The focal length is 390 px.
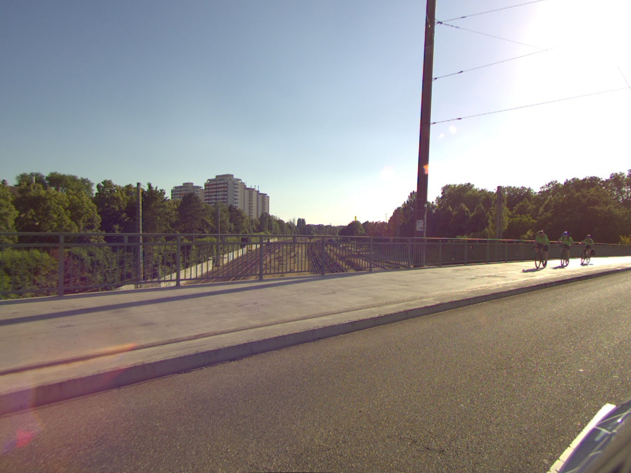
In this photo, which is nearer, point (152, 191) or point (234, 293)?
point (234, 293)

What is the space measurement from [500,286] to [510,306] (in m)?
2.06

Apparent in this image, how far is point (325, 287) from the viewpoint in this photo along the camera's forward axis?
30.3 feet

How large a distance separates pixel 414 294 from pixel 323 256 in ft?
13.5

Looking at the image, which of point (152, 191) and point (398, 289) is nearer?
point (398, 289)

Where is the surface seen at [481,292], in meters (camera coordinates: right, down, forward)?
(3.86, 1.26, 9.44)

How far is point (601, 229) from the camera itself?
61961mm

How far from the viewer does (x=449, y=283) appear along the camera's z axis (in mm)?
10800

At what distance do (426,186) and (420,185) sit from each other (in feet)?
0.71

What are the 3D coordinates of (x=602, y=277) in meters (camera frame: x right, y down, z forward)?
(11.05, 1.51, 15.88)

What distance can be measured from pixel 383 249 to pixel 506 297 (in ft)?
16.8

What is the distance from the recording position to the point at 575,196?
251 ft

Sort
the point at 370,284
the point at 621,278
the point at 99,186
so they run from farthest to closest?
the point at 99,186
the point at 621,278
the point at 370,284

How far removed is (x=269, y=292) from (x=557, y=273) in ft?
39.0

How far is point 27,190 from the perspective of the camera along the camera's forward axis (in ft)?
170

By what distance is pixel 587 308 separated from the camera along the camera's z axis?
8611 mm

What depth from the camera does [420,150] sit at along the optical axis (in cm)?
1677

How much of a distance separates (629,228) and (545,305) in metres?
65.6

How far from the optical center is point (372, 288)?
943cm

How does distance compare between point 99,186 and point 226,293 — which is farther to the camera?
point 99,186

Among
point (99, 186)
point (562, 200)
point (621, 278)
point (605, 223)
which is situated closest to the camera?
point (621, 278)

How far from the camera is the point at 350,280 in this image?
10521 mm

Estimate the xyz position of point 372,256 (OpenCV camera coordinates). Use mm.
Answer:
(2003, 669, 14046)
